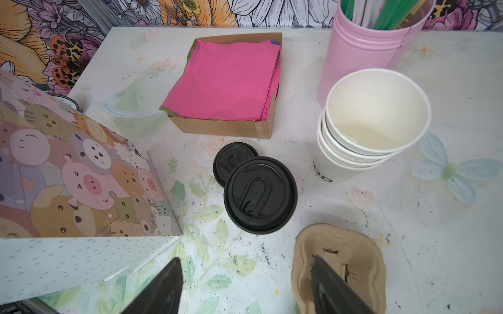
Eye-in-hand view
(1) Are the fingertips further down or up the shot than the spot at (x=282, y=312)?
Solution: up
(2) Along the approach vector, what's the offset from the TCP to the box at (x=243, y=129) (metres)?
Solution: 0.275 metres
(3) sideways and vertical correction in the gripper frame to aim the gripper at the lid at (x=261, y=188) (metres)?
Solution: right: 0.015 metres and down: 0.026 metres
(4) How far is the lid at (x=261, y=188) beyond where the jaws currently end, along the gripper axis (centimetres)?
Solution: 10.8 centimetres
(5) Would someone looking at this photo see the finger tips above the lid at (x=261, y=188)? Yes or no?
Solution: no
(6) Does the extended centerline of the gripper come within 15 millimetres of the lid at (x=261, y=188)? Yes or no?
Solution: no
